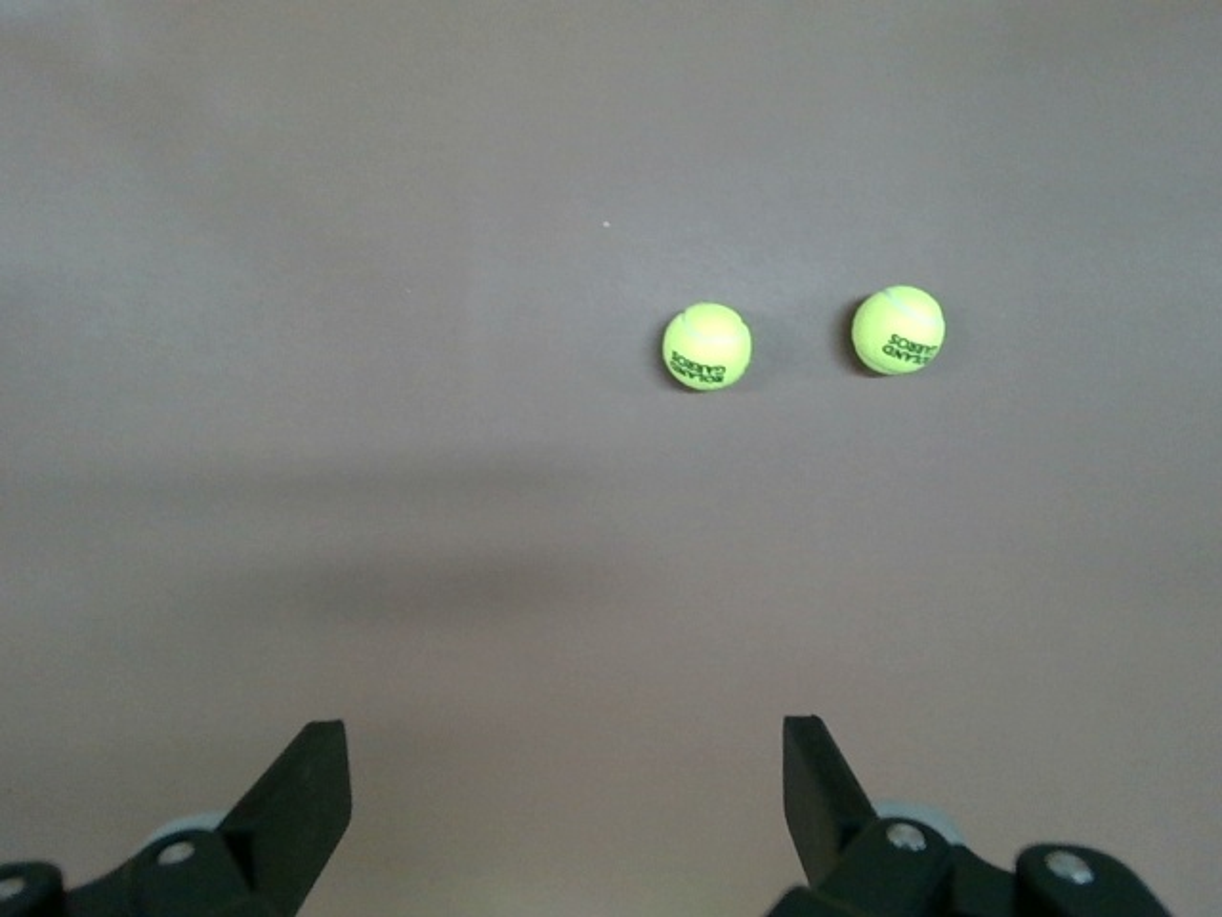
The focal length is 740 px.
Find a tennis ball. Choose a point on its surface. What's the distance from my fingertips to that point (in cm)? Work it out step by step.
Where the fingertips would meet: pixel (566, 730), depth ≈ 16.4 cm
Tennis ball: pixel (707, 342), depth ≈ 55.5 cm
Ahead = object depth − fingertip depth = 55.5 − 16.4 = 39.1 cm
Right of the fingertips ≈ 8.0 cm
Down from the fingertips ≈ -14.9 cm
Total distance = √(ahead² + right² + down²) = √(39.1² + 8.0² + (-14.9)²) = 42.6 cm
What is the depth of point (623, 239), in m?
0.601
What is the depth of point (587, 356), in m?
0.611
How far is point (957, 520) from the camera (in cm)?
63.4
